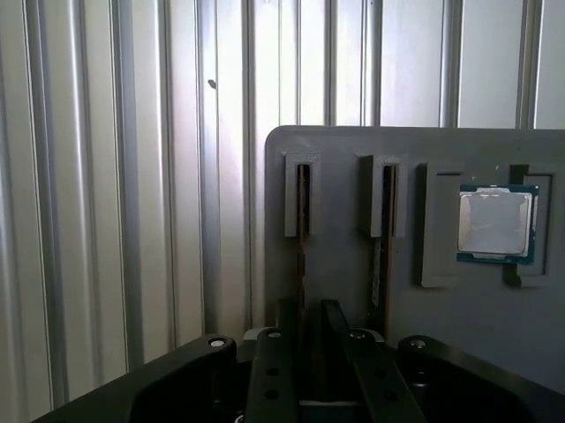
Prompt: Find the distance between the square processor @ (494, 222) and the camera.
Response: Depth: 0.161 m.

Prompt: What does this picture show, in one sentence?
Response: It shows a black gripper in front of a grey holder plate carrying computer parts, set on a ribbed metal surface.

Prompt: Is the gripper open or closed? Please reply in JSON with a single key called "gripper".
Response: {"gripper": "slightly open"}

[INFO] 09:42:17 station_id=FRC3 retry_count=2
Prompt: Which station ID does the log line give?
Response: The station ID is FRC3.

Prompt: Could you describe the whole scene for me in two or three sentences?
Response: A grey plate with raised holders lies on a ribbed, silvery metal surface. Thin boards stand edge-on in two of its slots, and a square computer processor with a silver top sits in a holder on the right. The dark fingers of a gripper reach in from the bottom of the view.

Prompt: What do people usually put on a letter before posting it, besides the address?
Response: A postage stamp

